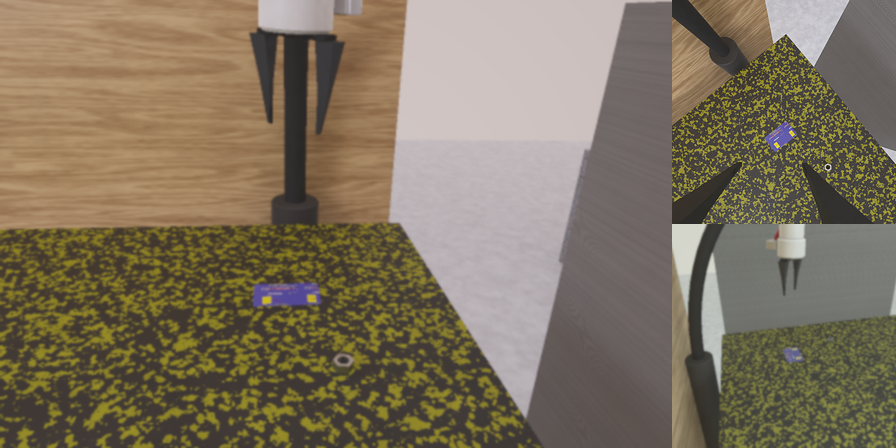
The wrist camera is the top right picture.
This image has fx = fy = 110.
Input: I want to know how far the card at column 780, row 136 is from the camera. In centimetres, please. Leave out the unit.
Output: 33.7
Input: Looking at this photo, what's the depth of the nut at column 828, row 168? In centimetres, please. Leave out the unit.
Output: 32.5
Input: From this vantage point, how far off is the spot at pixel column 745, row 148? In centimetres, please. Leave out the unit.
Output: 33.9
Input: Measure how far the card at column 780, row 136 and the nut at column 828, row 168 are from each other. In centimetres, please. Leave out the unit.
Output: 16.8
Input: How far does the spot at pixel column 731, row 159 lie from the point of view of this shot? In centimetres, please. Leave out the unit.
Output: 34.0
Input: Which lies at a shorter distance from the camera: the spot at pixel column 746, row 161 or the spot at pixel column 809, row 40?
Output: spot at pixel column 746, row 161
